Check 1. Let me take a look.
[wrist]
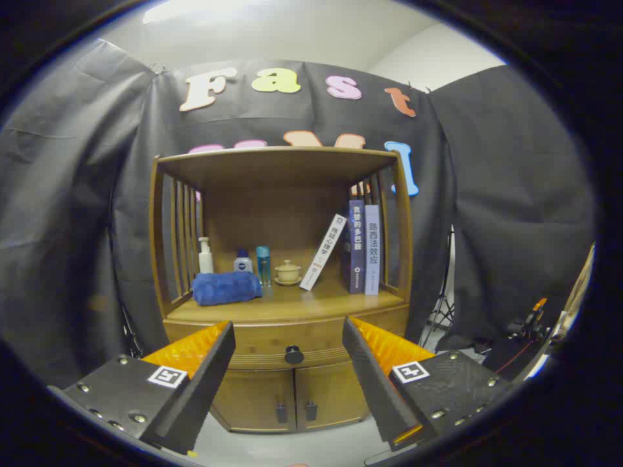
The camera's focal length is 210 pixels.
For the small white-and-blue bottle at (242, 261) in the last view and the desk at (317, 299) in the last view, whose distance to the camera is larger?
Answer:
That would be the small white-and-blue bottle.
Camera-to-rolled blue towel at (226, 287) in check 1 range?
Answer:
Roughly 474 millimetres from the viewpoint.
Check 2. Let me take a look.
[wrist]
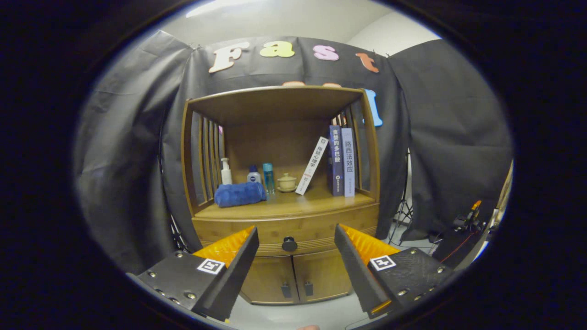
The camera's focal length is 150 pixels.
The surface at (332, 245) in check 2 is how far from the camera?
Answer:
It's about 393 millimetres away.
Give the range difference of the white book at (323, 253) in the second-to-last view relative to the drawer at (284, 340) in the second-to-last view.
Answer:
I'd say 217 millimetres.
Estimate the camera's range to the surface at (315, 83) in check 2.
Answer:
Somewhere near 751 millimetres.
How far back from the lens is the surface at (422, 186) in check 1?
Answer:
Approximately 940 millimetres.
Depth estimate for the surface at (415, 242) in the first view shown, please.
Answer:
Approximately 921 millimetres.
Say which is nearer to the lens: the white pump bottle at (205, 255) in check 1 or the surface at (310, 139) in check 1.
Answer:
The white pump bottle at (205, 255) in check 1 is closer.
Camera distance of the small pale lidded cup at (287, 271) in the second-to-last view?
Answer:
The small pale lidded cup at (287, 271) in the second-to-last view sits about 658 millimetres away.
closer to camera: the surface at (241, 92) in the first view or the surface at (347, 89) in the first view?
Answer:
The closer one is the surface at (241, 92) in the first view.
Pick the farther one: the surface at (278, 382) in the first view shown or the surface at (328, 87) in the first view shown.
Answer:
I'd go with the surface at (328, 87) in the first view shown.
